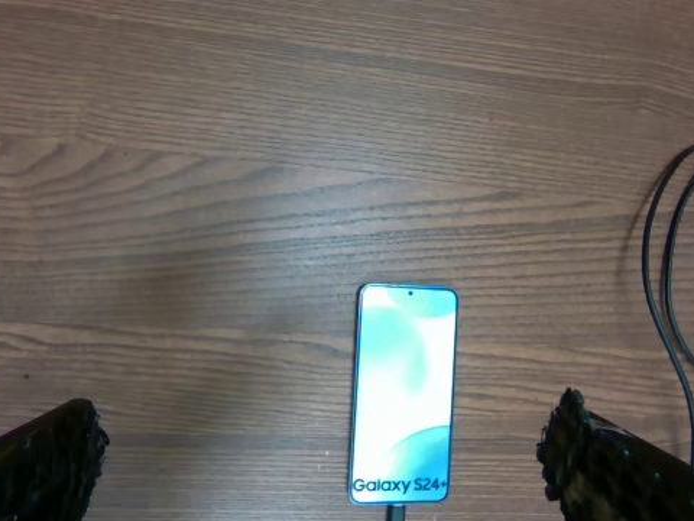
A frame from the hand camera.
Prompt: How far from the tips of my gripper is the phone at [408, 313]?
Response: Roughly 255 mm

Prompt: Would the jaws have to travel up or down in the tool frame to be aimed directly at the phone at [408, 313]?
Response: Down

